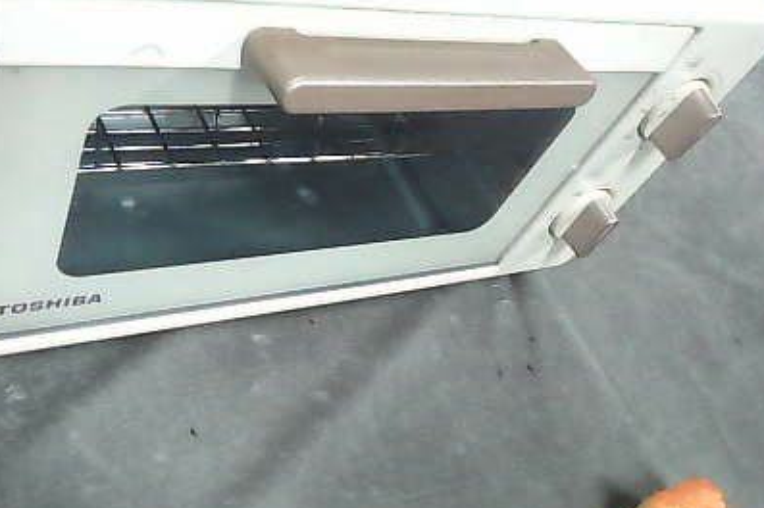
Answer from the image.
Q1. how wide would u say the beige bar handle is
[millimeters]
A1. 24 mm

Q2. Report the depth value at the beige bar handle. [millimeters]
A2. 277 mm

